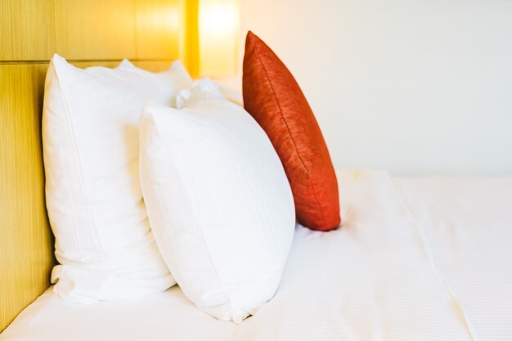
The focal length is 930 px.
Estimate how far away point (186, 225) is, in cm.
161.3
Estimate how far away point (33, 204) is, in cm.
168.6
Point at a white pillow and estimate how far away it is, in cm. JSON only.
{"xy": [99, 182], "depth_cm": 168.3}
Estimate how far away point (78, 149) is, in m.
1.668
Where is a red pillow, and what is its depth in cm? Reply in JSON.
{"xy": [292, 134], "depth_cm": 200.0}
